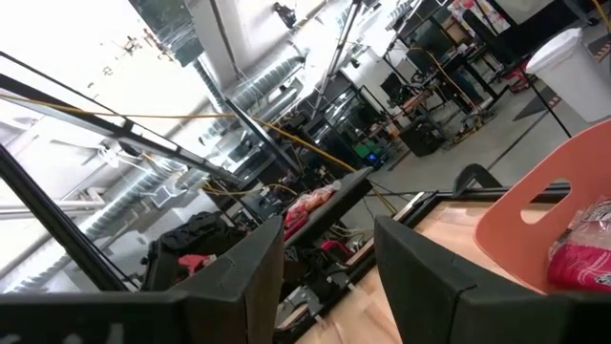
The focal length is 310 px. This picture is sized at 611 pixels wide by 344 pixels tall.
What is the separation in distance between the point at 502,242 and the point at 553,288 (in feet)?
0.175

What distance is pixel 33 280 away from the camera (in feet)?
11.541

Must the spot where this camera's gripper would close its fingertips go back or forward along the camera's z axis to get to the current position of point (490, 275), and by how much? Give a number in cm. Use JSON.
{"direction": "back", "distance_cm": 4.5}

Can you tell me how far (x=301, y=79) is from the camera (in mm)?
4927

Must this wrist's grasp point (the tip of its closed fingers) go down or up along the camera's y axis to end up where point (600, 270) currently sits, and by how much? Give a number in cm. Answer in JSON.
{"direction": "down", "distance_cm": 5.9}

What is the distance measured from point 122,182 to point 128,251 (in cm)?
93.0

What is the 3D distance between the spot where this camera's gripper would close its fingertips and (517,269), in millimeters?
264

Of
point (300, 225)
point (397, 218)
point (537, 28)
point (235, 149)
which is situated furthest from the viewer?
point (235, 149)

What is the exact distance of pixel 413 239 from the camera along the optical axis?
8.4 centimetres

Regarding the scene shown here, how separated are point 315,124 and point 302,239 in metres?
4.171

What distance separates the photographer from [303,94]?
504.0 centimetres

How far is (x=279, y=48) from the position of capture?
4739 mm

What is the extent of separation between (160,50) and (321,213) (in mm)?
2898

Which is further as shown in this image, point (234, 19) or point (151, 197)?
point (151, 197)

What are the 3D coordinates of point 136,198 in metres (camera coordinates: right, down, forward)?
(-2.307, 0.339, 4.244)

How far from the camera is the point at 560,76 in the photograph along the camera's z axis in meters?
2.276

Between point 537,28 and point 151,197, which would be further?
point 151,197

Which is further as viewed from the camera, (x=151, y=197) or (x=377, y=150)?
(x=377, y=150)

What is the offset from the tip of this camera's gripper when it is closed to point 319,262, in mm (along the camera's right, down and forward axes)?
(28, 198, 649)

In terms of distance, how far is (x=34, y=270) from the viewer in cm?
352.2

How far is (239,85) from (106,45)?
2.088 m

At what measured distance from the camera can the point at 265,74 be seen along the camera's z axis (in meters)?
4.678

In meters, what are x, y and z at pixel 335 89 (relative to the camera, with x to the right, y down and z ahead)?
(0.523, -1.383, 5.093)

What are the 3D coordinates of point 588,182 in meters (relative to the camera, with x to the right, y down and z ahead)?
(0.286, 0.009, 0.309)

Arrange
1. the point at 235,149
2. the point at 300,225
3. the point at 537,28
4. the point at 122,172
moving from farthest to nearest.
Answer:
1. the point at 235,149
2. the point at 122,172
3. the point at 537,28
4. the point at 300,225

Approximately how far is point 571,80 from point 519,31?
1608 mm

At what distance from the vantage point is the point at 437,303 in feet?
0.219
